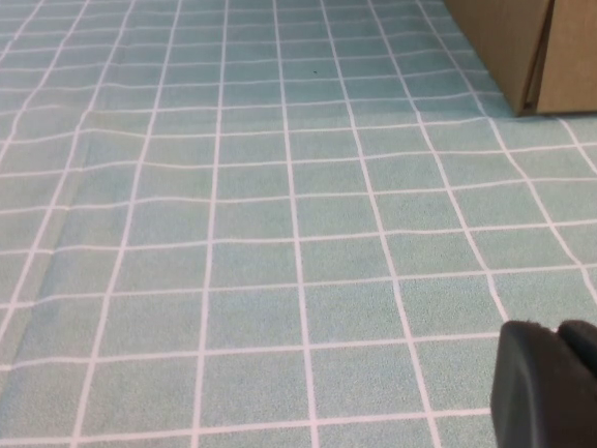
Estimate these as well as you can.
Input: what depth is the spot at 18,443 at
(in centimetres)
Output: About 25.2 centimetres
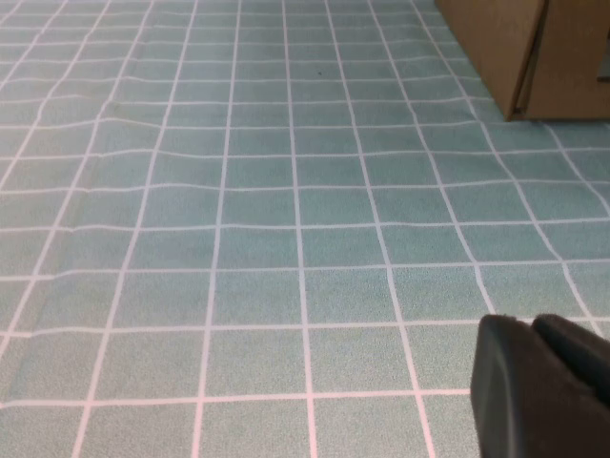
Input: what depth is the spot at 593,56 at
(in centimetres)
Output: About 41.0 centimetres
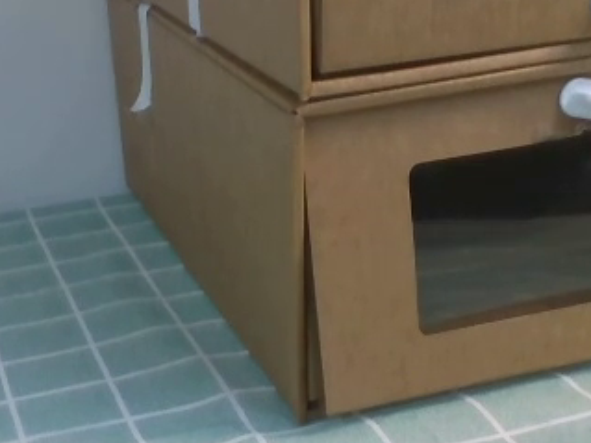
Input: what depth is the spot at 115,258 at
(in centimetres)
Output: About 66.0 centimetres
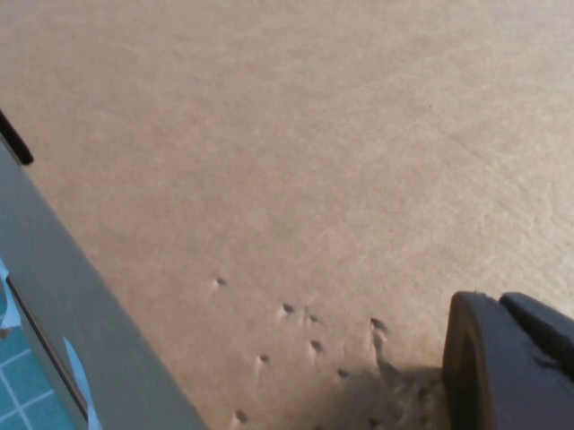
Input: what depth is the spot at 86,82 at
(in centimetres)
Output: About 17.1 centimetres
